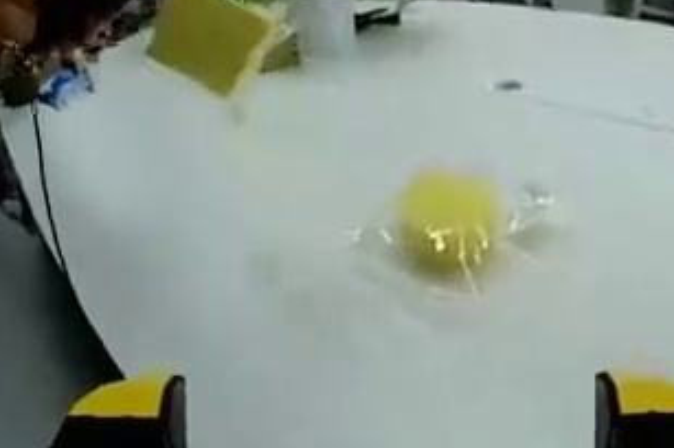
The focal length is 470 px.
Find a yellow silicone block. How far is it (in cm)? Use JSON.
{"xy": [451, 211], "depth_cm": 34.5}
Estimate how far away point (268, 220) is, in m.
0.428
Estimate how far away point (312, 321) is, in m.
0.314
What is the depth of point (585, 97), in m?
0.590
